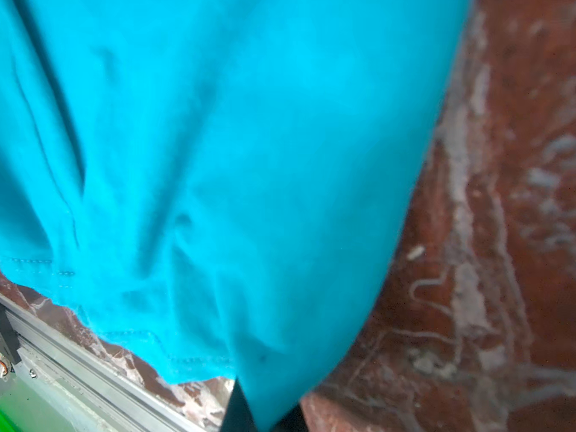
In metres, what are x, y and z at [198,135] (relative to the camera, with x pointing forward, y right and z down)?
(0.062, -0.020, -0.017)

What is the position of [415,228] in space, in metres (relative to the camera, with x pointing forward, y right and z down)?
(0.065, 0.027, 0.002)

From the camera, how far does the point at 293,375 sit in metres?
0.08

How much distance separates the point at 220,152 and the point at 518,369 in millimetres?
78

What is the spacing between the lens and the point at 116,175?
0.08 metres

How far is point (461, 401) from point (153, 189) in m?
0.09

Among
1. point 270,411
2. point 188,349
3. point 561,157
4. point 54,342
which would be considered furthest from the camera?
point 54,342

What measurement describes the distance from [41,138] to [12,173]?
1.73 inches

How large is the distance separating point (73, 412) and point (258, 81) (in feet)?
1.12

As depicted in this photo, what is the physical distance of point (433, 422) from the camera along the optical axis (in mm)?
82

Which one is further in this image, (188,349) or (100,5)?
(188,349)

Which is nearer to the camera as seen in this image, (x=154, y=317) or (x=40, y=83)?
(x=40, y=83)

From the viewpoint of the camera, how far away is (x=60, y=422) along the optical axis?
0.992ft

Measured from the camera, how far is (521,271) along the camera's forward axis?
60 mm

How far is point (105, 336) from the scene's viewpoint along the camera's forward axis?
0.11 m

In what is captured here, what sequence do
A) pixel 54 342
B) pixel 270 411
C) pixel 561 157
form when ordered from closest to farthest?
pixel 561 157
pixel 270 411
pixel 54 342

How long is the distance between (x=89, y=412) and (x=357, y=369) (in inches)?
10.08

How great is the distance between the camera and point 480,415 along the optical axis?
75mm

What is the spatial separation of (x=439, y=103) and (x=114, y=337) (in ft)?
0.43

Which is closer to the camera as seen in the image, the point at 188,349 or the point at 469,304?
the point at 469,304

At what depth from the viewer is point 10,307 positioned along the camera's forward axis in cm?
23.8

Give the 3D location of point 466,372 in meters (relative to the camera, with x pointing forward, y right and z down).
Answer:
(0.073, 0.041, 0.034)

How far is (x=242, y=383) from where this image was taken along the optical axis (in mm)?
77
